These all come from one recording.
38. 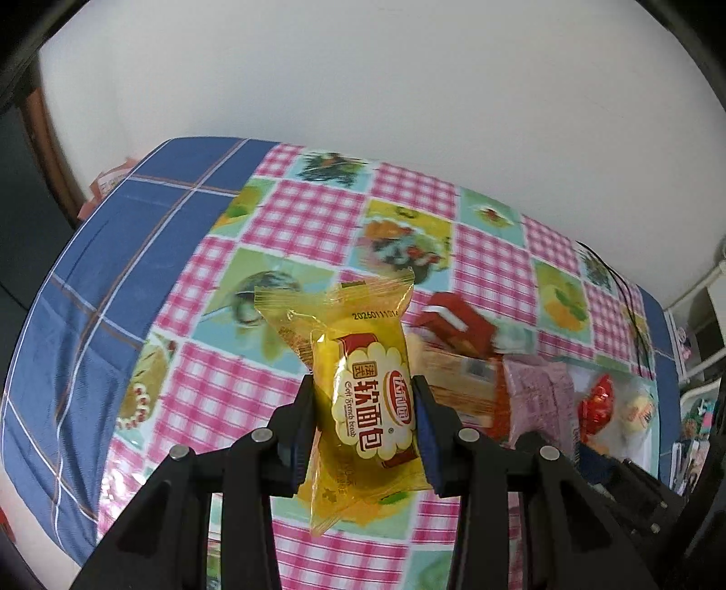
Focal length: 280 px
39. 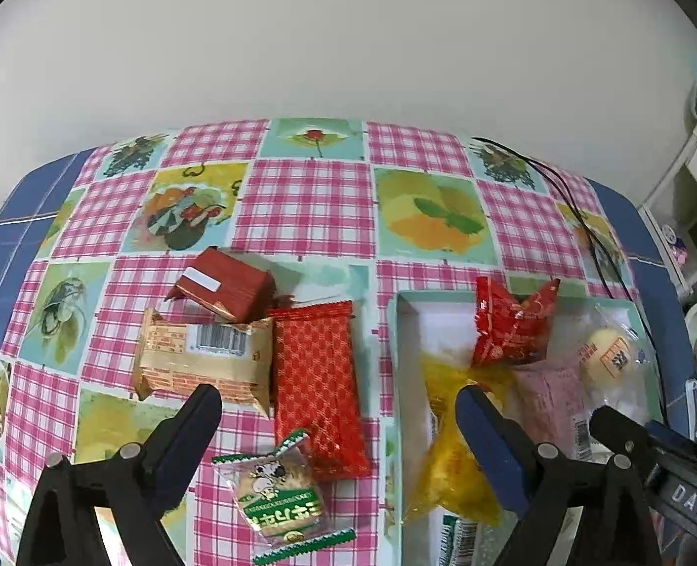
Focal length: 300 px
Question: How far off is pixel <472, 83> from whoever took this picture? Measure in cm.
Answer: 30.3 centimetres

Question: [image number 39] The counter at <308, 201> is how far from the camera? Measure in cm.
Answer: 27.2 centimetres

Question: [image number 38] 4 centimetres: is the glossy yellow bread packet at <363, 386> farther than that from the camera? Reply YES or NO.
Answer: YES

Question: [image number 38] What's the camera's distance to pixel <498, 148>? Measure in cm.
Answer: 32.5 centimetres

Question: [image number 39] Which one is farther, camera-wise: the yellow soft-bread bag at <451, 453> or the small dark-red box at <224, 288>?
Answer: the small dark-red box

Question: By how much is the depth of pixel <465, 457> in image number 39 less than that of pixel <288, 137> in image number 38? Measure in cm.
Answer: 25.9 centimetres

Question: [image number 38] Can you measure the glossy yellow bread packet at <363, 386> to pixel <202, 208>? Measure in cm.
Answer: 34.5 centimetres

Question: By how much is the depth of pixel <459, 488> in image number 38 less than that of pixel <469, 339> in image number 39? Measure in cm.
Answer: 15.6 centimetres

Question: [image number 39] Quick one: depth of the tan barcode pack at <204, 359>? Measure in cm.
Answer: 16.3 centimetres

